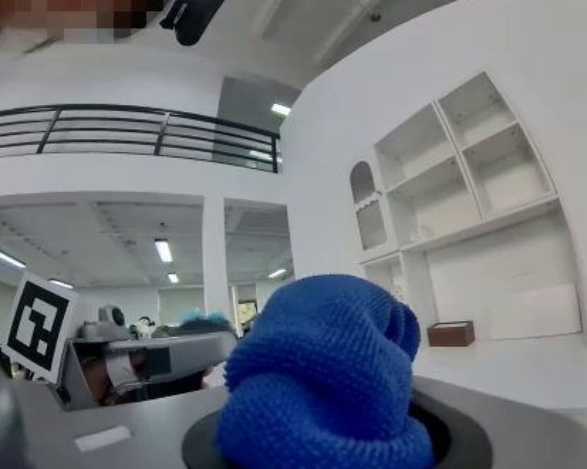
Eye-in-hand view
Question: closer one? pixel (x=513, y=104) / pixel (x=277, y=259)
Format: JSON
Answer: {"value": "pixel (x=513, y=104)"}

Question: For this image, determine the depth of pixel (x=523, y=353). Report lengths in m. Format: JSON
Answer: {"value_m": 0.41}

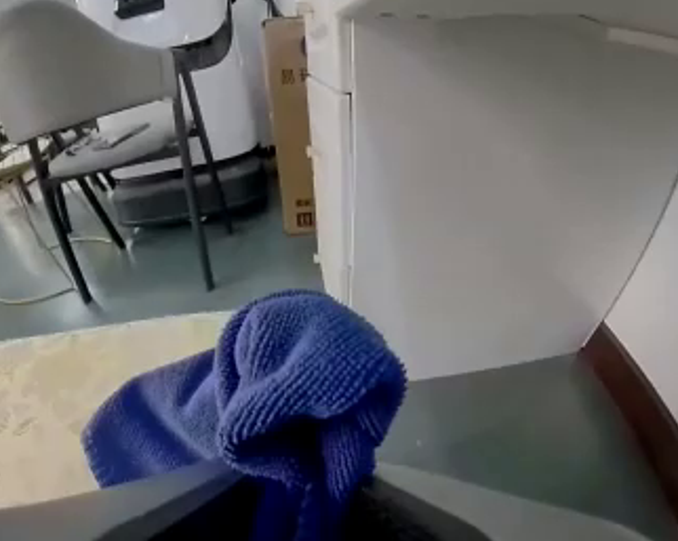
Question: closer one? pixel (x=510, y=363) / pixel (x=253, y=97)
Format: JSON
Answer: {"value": "pixel (x=510, y=363)"}

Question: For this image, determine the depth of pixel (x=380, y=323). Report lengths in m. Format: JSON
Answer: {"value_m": 0.51}

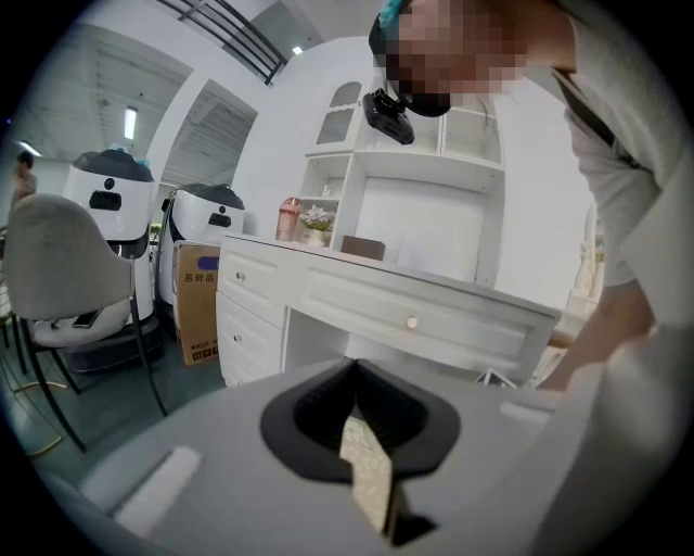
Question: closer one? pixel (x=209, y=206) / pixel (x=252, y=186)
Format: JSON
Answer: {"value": "pixel (x=209, y=206)"}

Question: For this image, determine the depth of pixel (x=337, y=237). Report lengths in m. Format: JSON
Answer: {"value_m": 0.78}

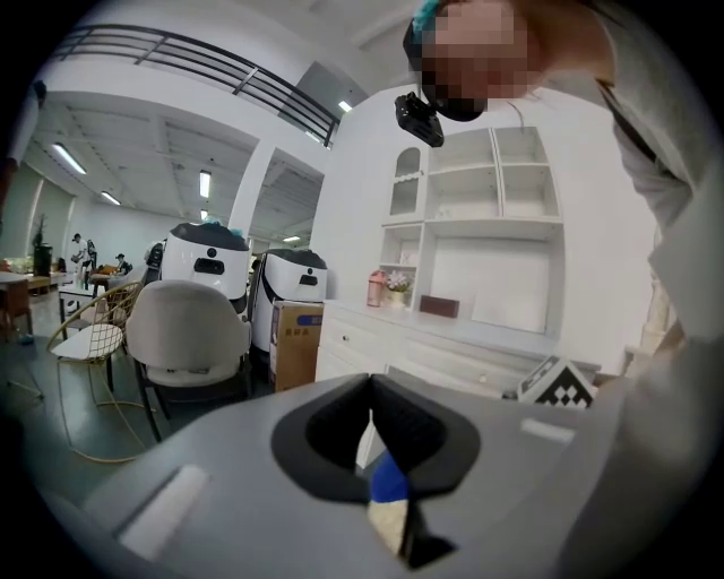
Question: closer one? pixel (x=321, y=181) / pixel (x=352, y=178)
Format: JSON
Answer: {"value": "pixel (x=352, y=178)"}

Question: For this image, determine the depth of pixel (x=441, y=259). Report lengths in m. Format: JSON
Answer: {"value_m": 1.05}

